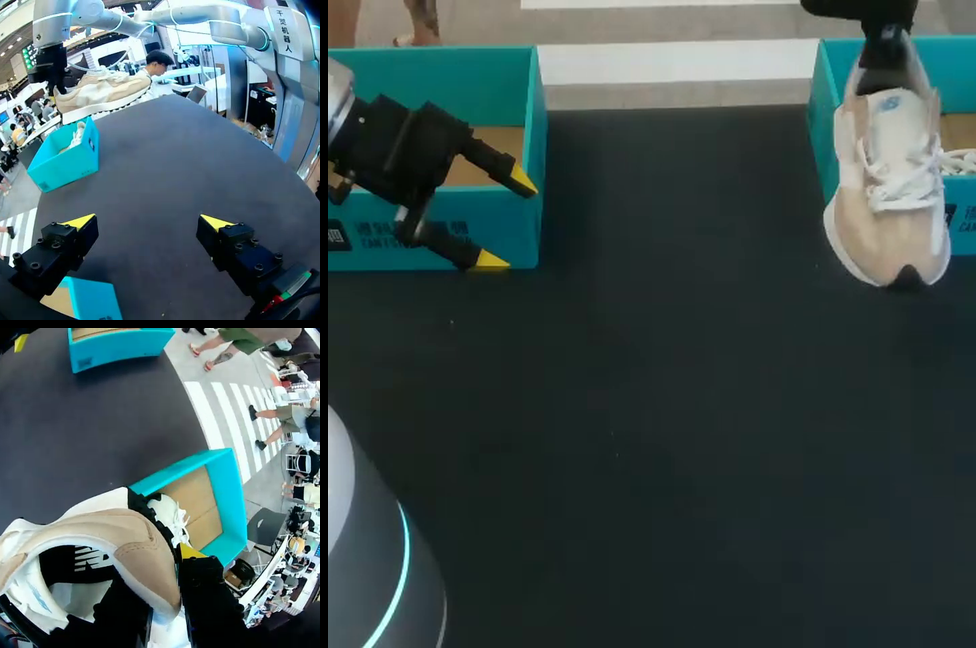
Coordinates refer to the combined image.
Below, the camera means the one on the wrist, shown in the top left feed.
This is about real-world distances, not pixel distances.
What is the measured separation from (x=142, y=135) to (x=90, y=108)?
345 millimetres

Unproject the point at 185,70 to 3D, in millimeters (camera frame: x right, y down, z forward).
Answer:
(494, -1658, 2210)

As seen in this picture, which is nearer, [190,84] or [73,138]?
[73,138]

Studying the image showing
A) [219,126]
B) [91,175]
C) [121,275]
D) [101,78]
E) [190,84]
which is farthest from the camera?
[190,84]

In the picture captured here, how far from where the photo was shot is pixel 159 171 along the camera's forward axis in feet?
1.509

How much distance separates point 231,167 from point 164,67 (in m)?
1.192

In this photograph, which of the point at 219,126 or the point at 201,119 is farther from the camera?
the point at 201,119

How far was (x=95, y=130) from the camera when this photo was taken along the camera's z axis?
2.290ft

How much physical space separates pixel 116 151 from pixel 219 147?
0.425 metres

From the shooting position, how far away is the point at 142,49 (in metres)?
4.879

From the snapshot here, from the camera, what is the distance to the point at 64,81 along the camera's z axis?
10.90 inches

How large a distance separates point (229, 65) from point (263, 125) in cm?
99.3

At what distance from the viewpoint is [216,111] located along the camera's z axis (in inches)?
80.25

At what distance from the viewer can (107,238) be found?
1.007 ft

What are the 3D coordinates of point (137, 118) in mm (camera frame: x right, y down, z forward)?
(-136, -248, 818)

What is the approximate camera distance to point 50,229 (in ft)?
0.194

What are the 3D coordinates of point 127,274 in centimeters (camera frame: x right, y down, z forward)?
(-6.6, 25.4, 23.1)

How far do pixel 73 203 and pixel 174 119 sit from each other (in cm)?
61.1

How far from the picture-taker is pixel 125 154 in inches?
22.37

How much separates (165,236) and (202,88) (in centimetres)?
138.8

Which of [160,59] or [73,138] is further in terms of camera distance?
[160,59]

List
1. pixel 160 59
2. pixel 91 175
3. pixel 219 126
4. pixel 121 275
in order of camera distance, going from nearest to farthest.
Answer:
pixel 121 275
pixel 91 175
pixel 219 126
pixel 160 59

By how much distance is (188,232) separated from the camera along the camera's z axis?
293mm
